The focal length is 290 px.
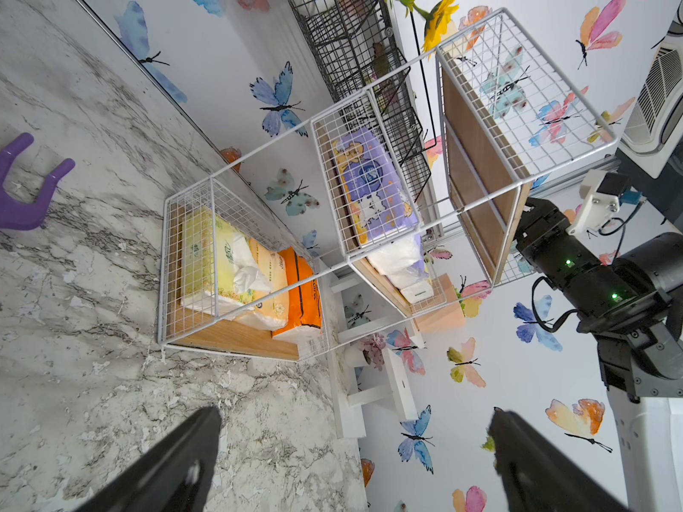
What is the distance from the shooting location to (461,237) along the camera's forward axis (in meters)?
0.927

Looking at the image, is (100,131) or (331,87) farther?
(331,87)

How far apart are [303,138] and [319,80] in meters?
0.121

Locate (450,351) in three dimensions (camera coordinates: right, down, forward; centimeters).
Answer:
(31.0, 25.3, 79.2)

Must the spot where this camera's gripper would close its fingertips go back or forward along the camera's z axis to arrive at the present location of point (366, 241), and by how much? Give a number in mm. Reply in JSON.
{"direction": "forward", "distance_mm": 189}

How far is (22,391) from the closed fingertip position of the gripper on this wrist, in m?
0.279

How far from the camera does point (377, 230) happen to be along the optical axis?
11.09 inches

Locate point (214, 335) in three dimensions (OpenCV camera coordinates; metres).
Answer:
(-0.171, 0.102, 0.398)

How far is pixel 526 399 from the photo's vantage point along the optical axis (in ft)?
2.202

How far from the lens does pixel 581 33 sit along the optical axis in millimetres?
562

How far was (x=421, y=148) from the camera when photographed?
25.59 inches

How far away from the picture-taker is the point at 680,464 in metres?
0.260

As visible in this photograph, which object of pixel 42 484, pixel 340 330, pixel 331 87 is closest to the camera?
pixel 42 484

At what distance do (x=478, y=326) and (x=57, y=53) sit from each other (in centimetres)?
93.0

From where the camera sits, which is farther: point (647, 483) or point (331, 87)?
point (331, 87)

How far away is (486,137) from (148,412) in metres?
0.429

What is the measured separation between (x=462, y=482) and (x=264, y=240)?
2.301ft

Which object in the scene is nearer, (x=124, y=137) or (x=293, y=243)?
(x=124, y=137)

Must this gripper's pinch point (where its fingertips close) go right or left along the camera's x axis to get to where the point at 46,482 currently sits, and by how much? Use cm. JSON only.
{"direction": "left", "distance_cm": 22.1}

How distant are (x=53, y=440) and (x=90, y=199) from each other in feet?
0.709

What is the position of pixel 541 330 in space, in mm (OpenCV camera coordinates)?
(521, 183, 718)

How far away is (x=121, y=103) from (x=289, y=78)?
0.273 metres

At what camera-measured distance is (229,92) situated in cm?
55.1

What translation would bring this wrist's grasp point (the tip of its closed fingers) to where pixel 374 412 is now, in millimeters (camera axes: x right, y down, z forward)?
(90, 367, 713)

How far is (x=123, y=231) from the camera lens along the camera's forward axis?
345 mm

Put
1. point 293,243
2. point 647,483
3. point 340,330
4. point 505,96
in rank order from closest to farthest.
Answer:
point 647,483 → point 505,96 → point 293,243 → point 340,330

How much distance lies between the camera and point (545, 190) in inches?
34.13
